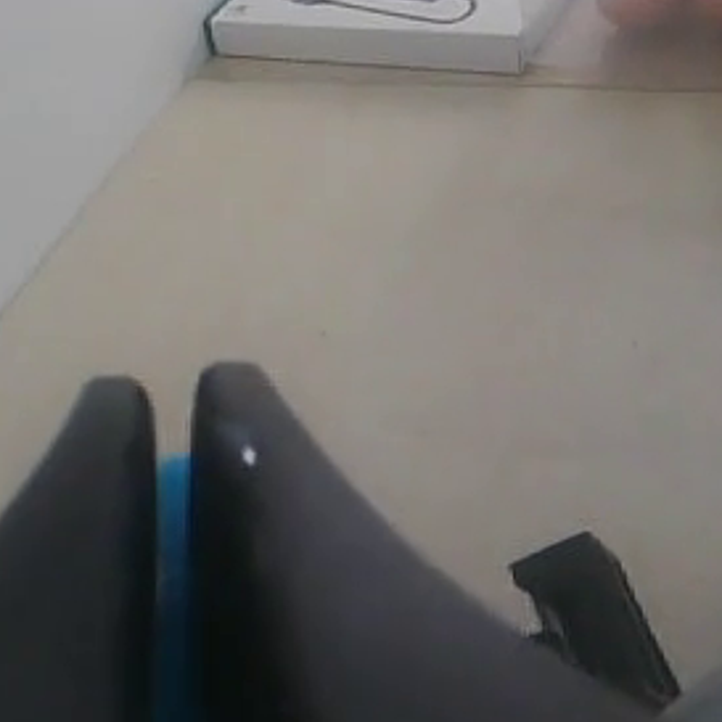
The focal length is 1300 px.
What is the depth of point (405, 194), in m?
0.577
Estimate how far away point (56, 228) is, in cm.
59.4
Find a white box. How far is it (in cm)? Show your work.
Position in the image: (408, 3)
Edges: (220, 7), (519, 7)
Size in pixels = 519 − 220 = 299 px
Physical size ≈ 15.9 cm
Distance from the camera = focal length × physical size ÷ size in pixels = 1300 × 15.9 ÷ 299 = 69.1 cm
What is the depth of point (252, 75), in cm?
68.9
